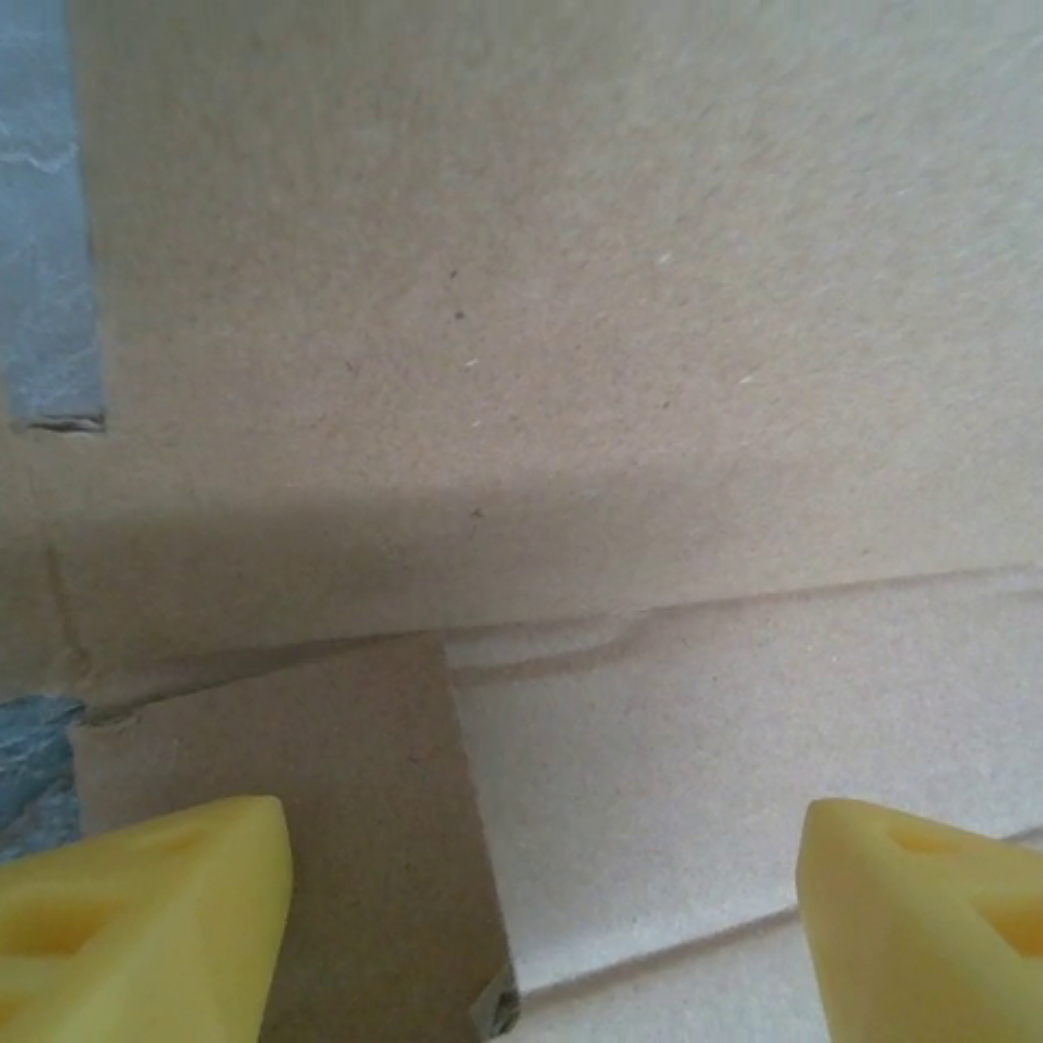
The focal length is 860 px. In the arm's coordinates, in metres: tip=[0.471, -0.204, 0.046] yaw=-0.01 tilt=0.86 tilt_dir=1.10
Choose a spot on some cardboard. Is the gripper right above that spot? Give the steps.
Cardboard: pixel (396, 935)
Where the gripper would land: (497, 834)
Error right in the picture ≈ -0.012 m
Error up in the picture ≈ -0.011 m
Picture right, in the arm's axes = (cos(yaw), sin(yaw)) = (cos(-0.01), sin(-0.01)) = (1.000, -0.010)
Picture up, in the arm's axes = (-sin(yaw), cos(yaw)) = (0.010, 1.000)
Move = error right × picture right + error up × picture up = -0.012 × (1.000, -0.010) + (-0.011) × (0.010, 1.000) = (-0.012, -0.011) m
New position = tip + move = (0.471, -0.204) + (-0.012, -0.011) = (0.459, -0.215) m
Length of the move = √((-0.012)² + (-0.011)²) = 0.016 m
Lined up (within 0.02 m)? 0.016 < 0.02, so yes
